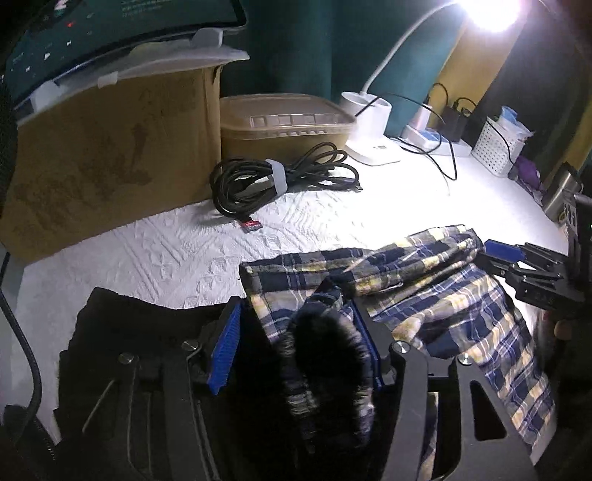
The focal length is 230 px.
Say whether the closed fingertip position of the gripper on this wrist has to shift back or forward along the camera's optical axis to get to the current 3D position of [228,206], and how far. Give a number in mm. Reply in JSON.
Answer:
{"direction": "forward", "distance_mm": 27}

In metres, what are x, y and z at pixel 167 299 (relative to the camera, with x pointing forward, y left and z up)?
(0.122, 0.078, -0.034)

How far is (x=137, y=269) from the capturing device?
0.430ft

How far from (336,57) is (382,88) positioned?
79mm

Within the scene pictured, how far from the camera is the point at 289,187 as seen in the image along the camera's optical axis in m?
0.195

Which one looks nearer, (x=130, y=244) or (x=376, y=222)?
(x=130, y=244)

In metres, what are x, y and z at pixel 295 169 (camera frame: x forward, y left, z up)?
(0.186, -0.001, 0.062)

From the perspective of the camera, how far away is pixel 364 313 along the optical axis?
9.5 centimetres

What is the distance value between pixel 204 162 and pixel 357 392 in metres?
0.166

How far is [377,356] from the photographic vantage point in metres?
0.070

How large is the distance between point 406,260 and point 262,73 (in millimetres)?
257

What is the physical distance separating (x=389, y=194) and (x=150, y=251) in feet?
0.739

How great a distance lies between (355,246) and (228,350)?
0.390 ft

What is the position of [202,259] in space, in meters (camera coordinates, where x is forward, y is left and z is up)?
(0.142, 0.061, -0.011)

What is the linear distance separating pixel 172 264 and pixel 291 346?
9.8cm

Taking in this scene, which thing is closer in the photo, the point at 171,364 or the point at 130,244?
the point at 171,364

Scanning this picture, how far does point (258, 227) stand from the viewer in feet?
0.542

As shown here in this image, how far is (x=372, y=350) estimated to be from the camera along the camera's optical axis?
7.4 cm

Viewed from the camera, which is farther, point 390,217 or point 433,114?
point 433,114

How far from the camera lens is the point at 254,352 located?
0.330 feet

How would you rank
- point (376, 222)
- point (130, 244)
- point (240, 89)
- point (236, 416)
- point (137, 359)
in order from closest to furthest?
point (137, 359) → point (236, 416) → point (130, 244) → point (376, 222) → point (240, 89)

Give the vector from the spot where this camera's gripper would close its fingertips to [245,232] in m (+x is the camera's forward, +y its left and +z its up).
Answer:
(0.030, 0.034, 0.042)

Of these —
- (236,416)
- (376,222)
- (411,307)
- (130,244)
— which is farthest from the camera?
(376,222)

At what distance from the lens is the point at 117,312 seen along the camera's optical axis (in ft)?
0.317

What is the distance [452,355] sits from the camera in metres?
0.106

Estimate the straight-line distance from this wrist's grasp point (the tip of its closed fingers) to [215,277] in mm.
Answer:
51

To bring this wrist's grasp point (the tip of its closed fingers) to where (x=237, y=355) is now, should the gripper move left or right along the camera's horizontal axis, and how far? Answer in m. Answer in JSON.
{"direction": "left", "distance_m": 0.028}
